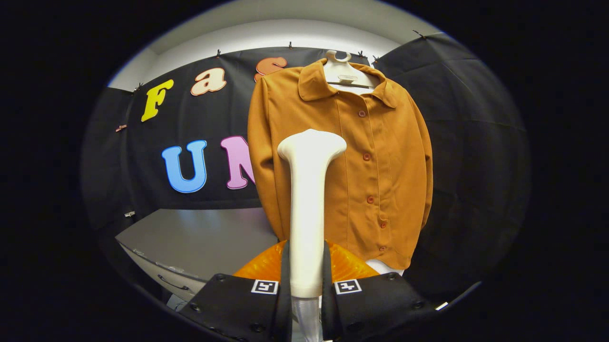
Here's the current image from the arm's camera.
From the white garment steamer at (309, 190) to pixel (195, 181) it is 84 cm.
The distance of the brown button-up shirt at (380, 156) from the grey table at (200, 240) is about 45 cm.
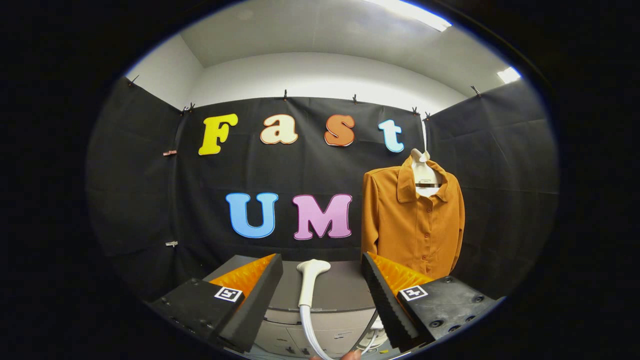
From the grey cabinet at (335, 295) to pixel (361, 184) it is 78 cm.
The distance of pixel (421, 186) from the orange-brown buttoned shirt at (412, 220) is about 13 cm.
